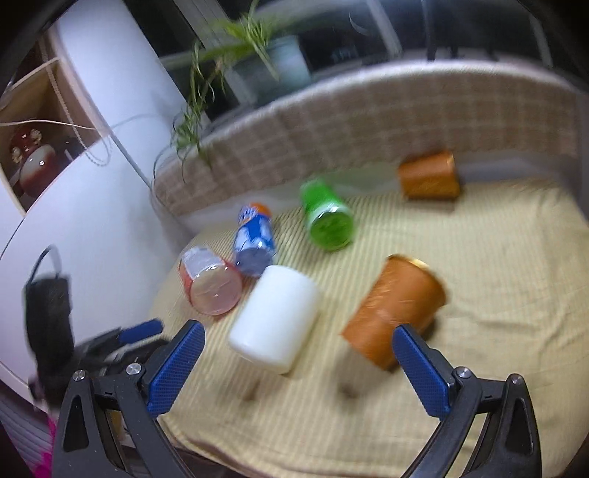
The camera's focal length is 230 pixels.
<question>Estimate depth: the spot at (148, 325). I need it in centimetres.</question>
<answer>About 20.9 cm from the camera.</answer>
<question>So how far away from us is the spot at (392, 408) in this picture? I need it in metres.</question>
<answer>0.151 m or so.</answer>
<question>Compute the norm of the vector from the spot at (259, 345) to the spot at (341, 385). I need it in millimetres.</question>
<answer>They're about 88 mm apart.</answer>
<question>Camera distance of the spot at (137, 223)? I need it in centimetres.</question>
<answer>Roughly 47.2 cm.</answer>
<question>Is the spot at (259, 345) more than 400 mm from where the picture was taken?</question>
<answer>no</answer>
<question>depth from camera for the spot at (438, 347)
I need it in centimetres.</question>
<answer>It's 16.7 cm away.</answer>
